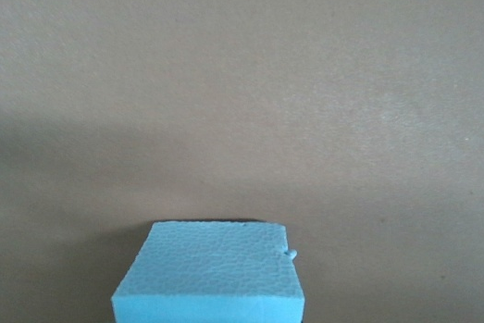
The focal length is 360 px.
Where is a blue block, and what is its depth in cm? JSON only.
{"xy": [208, 302], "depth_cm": 11.8}
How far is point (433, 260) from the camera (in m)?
0.183
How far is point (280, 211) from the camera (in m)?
0.169
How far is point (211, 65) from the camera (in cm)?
15.5
